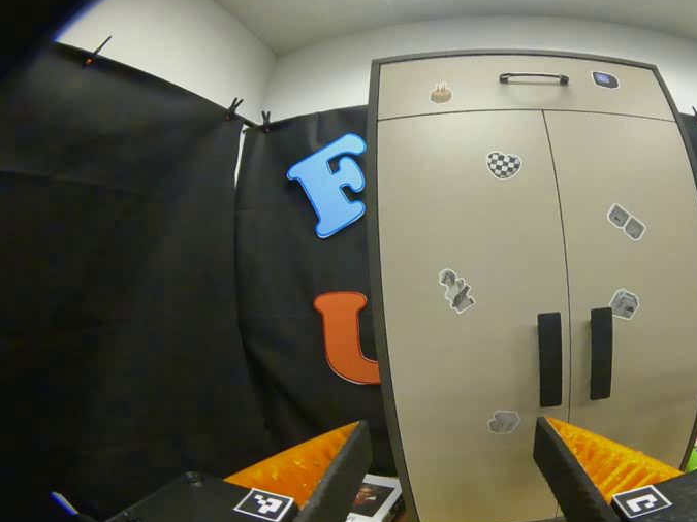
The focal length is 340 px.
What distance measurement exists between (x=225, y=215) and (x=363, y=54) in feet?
3.755

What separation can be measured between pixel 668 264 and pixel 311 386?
3.228 feet

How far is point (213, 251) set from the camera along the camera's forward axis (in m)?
0.940

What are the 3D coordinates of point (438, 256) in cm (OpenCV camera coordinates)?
(11.7, -0.7, 42.1)

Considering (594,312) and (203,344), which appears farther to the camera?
(203,344)

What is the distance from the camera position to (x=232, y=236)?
3.333ft

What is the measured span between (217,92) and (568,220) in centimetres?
148.1

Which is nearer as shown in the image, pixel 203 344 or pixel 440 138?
pixel 440 138

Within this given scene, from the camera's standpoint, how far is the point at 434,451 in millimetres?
409

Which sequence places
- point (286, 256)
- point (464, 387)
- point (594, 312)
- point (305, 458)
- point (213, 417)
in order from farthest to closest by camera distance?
point (286, 256), point (213, 417), point (464, 387), point (594, 312), point (305, 458)

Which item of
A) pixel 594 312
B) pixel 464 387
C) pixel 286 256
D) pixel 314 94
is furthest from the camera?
pixel 314 94

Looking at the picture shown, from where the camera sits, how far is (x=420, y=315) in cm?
42.3

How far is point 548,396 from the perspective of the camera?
1.078 ft

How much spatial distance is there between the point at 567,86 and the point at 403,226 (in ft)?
1.248

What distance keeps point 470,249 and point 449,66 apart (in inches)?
14.06

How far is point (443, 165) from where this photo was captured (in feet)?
1.412

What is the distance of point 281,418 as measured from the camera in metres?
0.985

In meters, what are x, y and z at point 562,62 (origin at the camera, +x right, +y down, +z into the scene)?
(0.317, -0.404, 0.380)

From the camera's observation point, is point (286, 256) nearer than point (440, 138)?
No

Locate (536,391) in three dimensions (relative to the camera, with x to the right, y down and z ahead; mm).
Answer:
(247, 207, 365)

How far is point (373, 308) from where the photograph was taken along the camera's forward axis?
0.443 metres

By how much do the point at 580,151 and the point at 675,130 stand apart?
20.8 cm

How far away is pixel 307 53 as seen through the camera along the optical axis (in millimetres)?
1506
